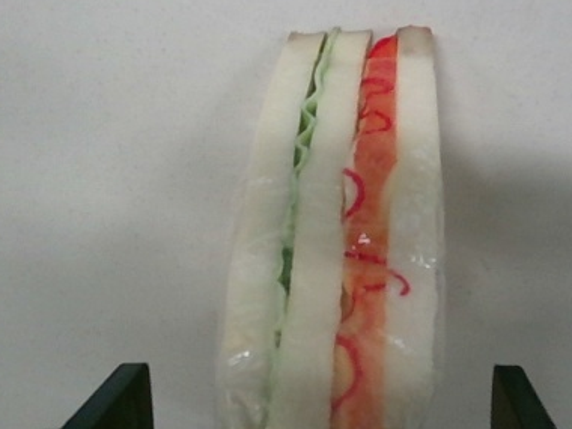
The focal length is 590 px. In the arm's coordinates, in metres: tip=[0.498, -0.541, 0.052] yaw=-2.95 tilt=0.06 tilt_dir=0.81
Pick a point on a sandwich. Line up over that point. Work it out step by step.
Sandwich: pixel (336, 300)
Going straight down, the gripper lands at: (326, 373)
Offset right in the image: about 0.007 m
Offset up in the image: about 0.034 m
Image right, in the arm's axes = (cos(yaw), sin(yaw)) = (cos(-2.95), sin(-2.95)) = (-0.982, -0.190)
Image up, in the arm's axes = (-sin(yaw), cos(yaw)) = (0.190, -0.982)
Move = offset right * image right + offset up * image up = 0.007 * (-0.982, -0.190) + 0.034 * (0.190, -0.982) = (0.000, -0.035) m
Goal = tip + move = (0.498, -0.541) + (0.000, -0.035) = (0.498, -0.576) m
Length of the move = sqrt(0.000^2 + (-0.035)^2) = 0.035 m
Lined up before moving (within 0.02 m)? 0.035 >= 0.02, so no
